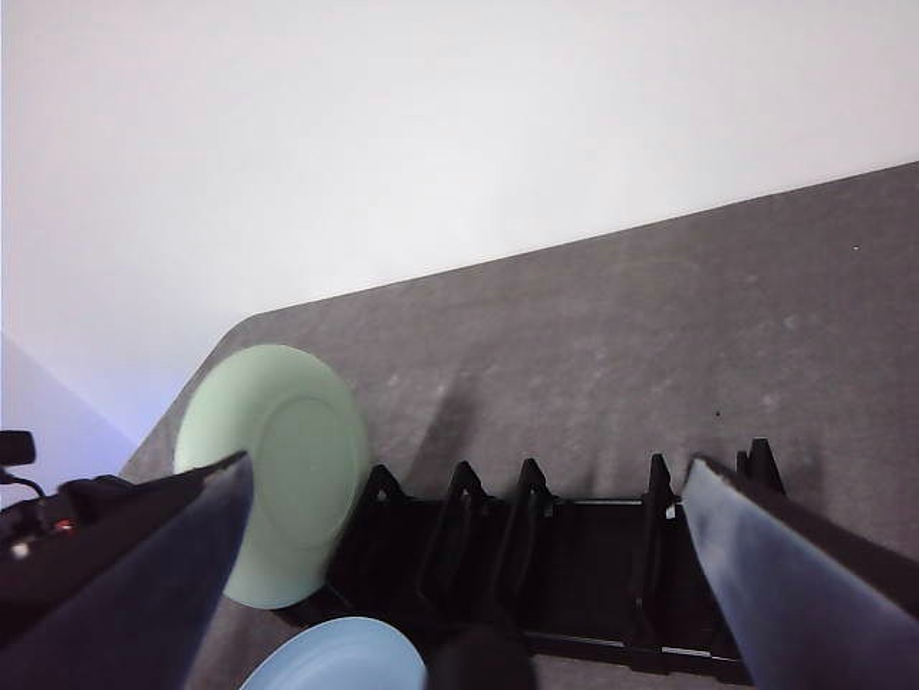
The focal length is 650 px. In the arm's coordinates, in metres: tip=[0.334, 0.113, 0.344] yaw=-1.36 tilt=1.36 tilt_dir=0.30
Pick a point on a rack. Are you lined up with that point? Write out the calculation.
Rack: at (560, 568)
Going straight down, the gripper lands: below the picture
Gap right in the picture ≈ -0.061 m
Gap up in the picture ≈ 0.203 m
Picture right, in the arm's axes = (cos(yaw), sin(yaw)) = (cos(-1.36), sin(-1.36)) = (0.209, -0.978)
Picture up, in the arm's axes = (-sin(yaw), cos(yaw)) = (0.978, 0.209)
Move = gap right × picture right + gap up × picture up = -0.061 × (0.209, -0.978) + 0.203 × (0.978, 0.209) = (0.186, 0.102) m
Goal = tip + move = (0.334, 0.113) + (0.186, 0.102) = (0.520, 0.215) m
Length of the move = √(0.186² + 0.102²) = 0.212 m
Lined up (within 0.02 m)? 0.212 ≥ 0.02, so no
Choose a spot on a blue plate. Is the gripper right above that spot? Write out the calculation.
Blue plate: at (338, 660)
Going straight down, the gripper lands: below the picture
Gap right in the picture ≈ -0.248 m
Gap up in the picture ≈ 0.182 m
Picture right, in the arm's axes = (cos(yaw), sin(yaw)) = (cos(-1.36), sin(-1.36)) = (0.209, -0.978)
Picture up, in the arm's axes = (-sin(yaw), cos(yaw)) = (0.978, 0.209)
Move = gap right × picture right + gap up × picture up = -0.248 × (0.209, -0.978) + 0.182 × (0.978, 0.209) = (0.126, 0.281) m
Goal = tip + move = (0.334, 0.113) + (0.126, 0.281) = (0.460, 0.394) m
Length of the move = √(0.126² + 0.281²) = 0.308 m
Lined up (within 0.02 m)? 0.308 ≥ 0.02, so no
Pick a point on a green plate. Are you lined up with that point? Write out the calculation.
Green plate: at (276, 466)
Going straight down, the gripper lands: below the picture
Gap right in the picture ≈ -0.205 m
Gap up in the picture ≈ 0.217 m
Picture right, in the arm's axes = (cos(yaw), sin(yaw)) = (cos(-1.36), sin(-1.36)) = (0.209, -0.978)
Picture up, in the arm's axes = (-sin(yaw), cos(yaw)) = (0.978, 0.209)
Move = gap right × picture right + gap up × picture up = -0.205 × (0.209, -0.978) + 0.217 × (0.978, 0.209) = (0.169, 0.246) m
Goal = tip + move = (0.334, 0.113) + (0.169, 0.246) = (0.503, 0.359) m
Length of the move = √(0.169² + 0.246²) = 0.298 m
Lined up (within 0.02 m)? 0.298 ≥ 0.02, so no
